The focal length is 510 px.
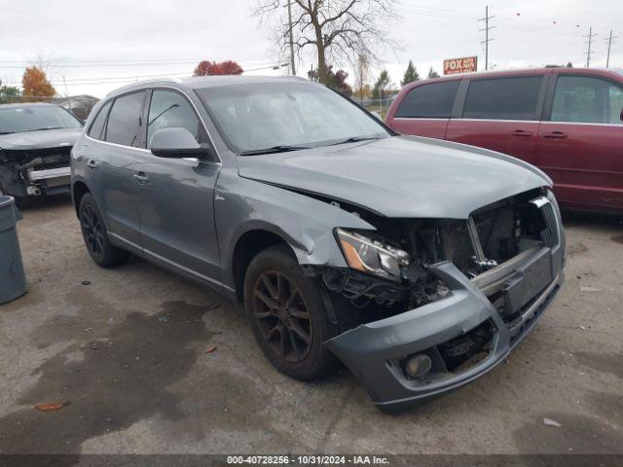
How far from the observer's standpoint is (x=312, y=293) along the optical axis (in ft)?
8.82

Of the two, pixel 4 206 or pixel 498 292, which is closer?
pixel 498 292

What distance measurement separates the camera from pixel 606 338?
11.1 feet

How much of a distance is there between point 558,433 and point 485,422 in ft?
1.11

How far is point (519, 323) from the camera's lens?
2.70m

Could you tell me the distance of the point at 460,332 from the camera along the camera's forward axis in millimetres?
2381

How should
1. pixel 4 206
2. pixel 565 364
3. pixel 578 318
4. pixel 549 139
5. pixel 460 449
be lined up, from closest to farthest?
1. pixel 460 449
2. pixel 565 364
3. pixel 578 318
4. pixel 4 206
5. pixel 549 139

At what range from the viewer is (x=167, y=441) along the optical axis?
2.65 meters

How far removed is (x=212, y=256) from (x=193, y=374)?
2.55ft

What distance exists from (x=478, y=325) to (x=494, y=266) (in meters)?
0.46

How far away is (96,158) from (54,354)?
1.99m

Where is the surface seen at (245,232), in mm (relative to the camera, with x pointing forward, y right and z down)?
(3098, -396, -9)

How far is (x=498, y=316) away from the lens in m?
2.53

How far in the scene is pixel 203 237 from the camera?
3535 millimetres

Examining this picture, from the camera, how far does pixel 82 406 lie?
9.92 feet

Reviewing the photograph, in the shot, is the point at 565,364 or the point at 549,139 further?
the point at 549,139

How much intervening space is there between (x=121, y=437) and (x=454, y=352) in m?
1.78

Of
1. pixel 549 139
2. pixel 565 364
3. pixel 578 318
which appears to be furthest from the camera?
pixel 549 139

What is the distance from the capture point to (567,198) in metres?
5.74

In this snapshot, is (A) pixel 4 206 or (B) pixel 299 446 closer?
(B) pixel 299 446

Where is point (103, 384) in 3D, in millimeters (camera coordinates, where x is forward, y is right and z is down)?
(3242, -1311, 955)

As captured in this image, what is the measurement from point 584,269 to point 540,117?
2.06 metres

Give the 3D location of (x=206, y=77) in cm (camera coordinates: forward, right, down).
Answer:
(409, -83, -124)
